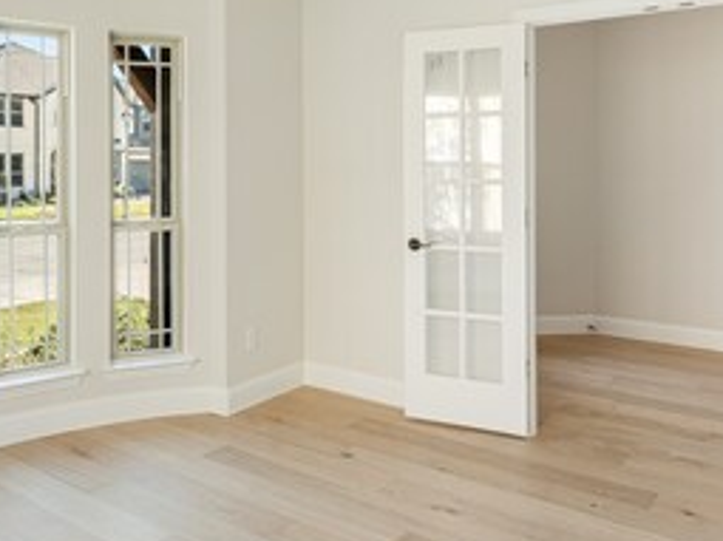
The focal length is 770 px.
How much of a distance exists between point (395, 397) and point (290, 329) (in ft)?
2.41

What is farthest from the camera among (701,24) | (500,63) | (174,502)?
(701,24)

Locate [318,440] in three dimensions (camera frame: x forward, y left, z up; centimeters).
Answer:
(412, 25, -83)

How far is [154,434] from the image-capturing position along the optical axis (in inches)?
161

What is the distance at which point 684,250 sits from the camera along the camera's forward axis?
6.25 m

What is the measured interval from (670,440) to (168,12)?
3.44 metres

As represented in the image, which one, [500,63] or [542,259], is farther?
[542,259]

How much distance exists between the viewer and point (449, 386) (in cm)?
440

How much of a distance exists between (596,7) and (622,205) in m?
2.86

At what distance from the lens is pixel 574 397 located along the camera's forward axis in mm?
4988

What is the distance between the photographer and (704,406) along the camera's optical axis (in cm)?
490

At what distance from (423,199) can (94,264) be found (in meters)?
1.83

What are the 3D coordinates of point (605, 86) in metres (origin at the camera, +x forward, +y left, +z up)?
(6.39, -1.92, 1.52)

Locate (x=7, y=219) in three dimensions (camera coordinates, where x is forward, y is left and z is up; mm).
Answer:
(3703, 1805, 256)

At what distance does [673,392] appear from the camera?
5.15 meters

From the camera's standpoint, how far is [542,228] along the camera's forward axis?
655 cm

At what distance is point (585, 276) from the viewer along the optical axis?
6626 mm

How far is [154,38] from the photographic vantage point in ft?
13.3

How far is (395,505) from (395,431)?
2.79 feet

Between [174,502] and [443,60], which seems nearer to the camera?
[174,502]

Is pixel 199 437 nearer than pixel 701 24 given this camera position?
Yes

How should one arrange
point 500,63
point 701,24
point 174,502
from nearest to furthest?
point 174,502 → point 500,63 → point 701,24

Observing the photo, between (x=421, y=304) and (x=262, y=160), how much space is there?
122 centimetres
